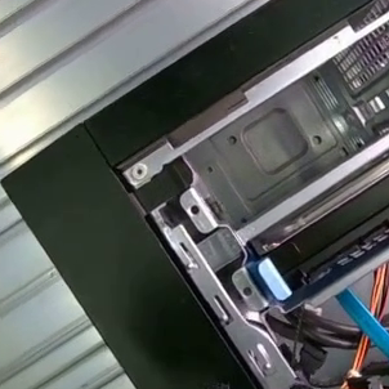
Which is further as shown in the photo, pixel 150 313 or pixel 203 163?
pixel 203 163

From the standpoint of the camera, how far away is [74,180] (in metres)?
0.18

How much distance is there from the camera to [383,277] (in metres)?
0.28

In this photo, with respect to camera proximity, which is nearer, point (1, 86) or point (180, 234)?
point (180, 234)

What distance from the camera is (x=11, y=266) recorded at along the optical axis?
1.179 ft

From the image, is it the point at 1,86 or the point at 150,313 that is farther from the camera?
the point at 1,86

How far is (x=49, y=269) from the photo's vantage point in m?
0.36

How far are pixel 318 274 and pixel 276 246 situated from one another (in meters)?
0.02

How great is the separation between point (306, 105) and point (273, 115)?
2.3 centimetres

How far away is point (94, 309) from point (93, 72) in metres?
0.22

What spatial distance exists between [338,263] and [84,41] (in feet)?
0.81

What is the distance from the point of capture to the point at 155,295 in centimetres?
17.6

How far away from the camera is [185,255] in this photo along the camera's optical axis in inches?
7.12

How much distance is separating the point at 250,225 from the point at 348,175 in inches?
1.65

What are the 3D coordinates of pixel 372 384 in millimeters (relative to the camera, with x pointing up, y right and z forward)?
(-67, 63, 173)

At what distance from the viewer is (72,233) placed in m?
0.18

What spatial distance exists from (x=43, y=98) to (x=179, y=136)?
0.21m

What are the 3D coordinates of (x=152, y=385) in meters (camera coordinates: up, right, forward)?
(-0.067, -0.014, 0.176)

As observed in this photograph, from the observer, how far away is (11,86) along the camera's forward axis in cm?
36.0

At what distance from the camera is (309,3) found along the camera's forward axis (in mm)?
173

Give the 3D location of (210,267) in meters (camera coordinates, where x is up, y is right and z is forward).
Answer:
(-0.028, 0.006, 0.194)
